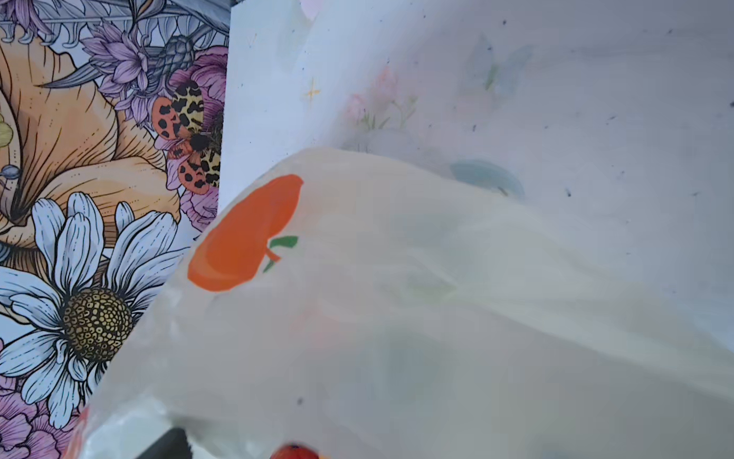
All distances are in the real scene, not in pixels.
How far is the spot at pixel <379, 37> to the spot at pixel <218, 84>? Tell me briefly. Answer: Approximately 0.356 metres.
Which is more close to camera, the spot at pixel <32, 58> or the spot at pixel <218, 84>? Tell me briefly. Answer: Closer: the spot at pixel <32, 58>
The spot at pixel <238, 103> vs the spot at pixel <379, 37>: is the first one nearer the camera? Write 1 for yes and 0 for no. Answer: 0
